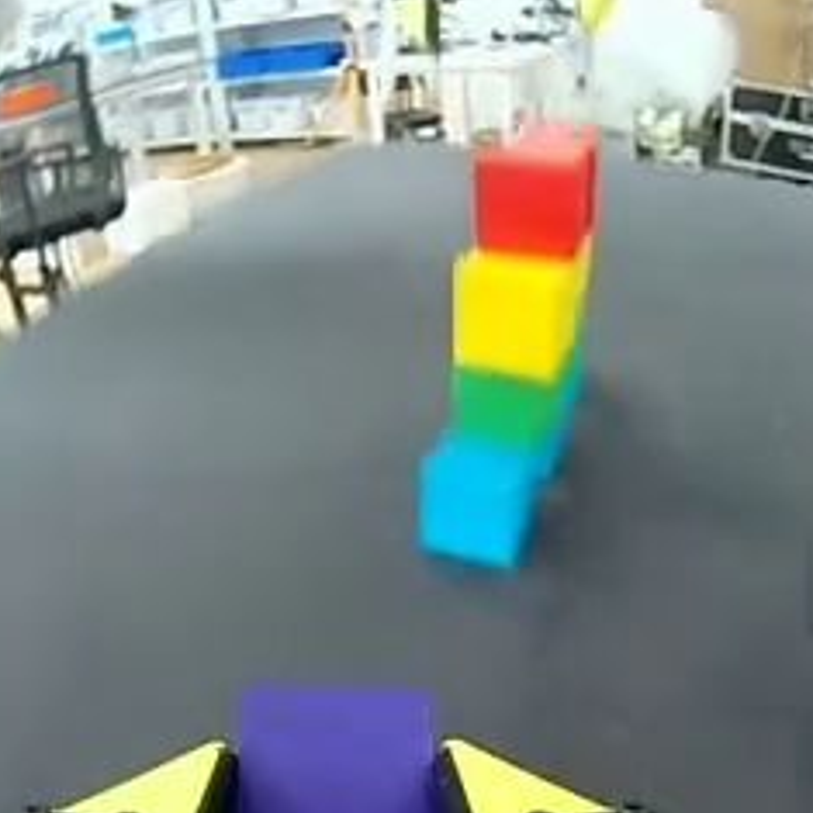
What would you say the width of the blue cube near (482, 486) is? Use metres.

0.034 metres

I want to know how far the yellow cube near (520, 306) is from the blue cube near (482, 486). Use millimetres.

55 millimetres

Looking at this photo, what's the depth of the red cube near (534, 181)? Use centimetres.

18.6 centimetres

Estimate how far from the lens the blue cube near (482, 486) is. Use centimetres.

21.8 centimetres

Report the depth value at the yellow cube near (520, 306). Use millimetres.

201 millimetres

